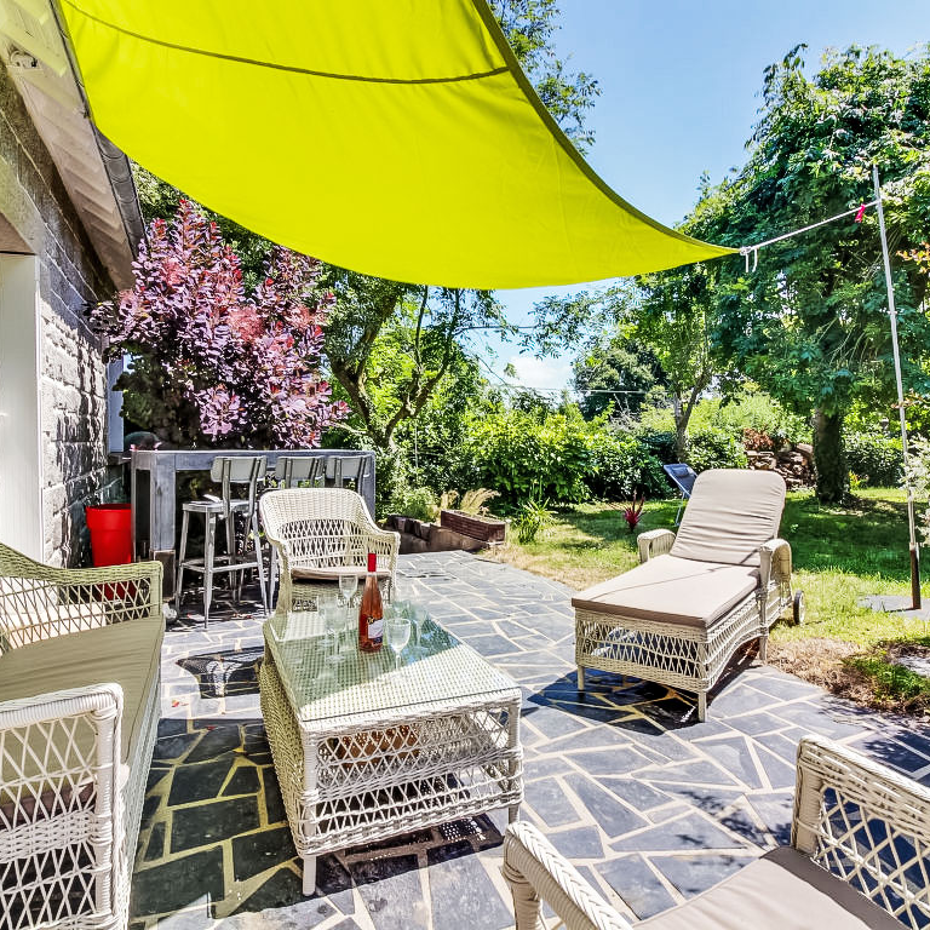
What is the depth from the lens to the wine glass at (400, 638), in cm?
262.5
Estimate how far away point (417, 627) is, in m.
2.908
